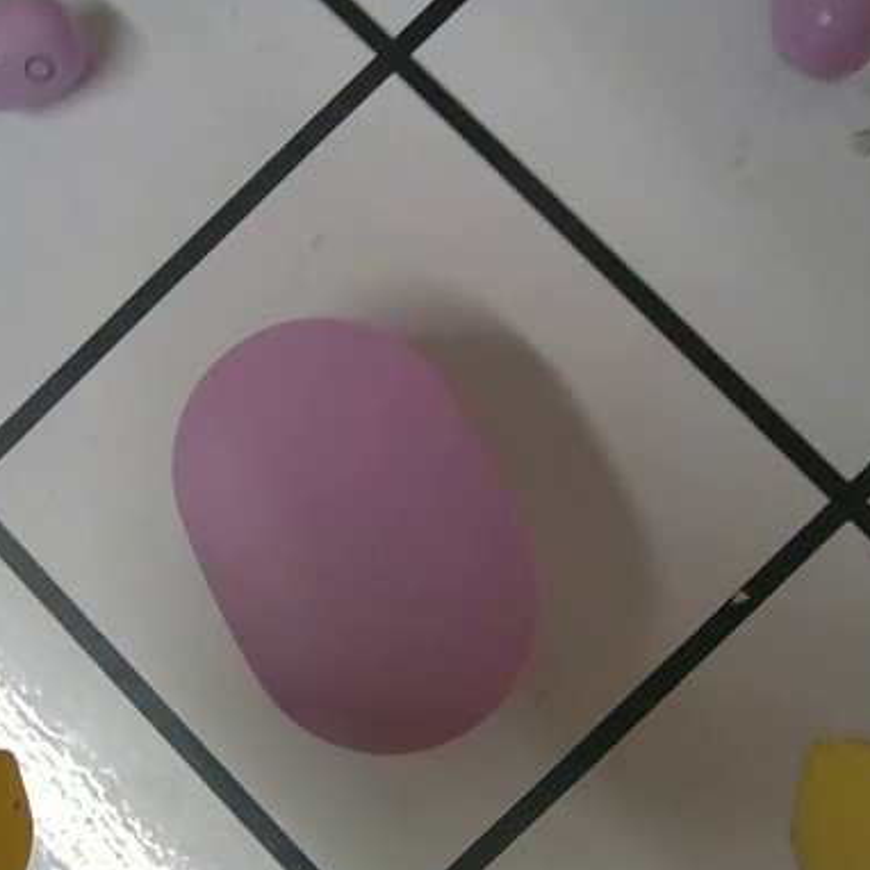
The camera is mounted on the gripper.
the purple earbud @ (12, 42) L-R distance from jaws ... 6.0cm left
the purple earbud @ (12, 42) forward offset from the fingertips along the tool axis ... 8.2cm
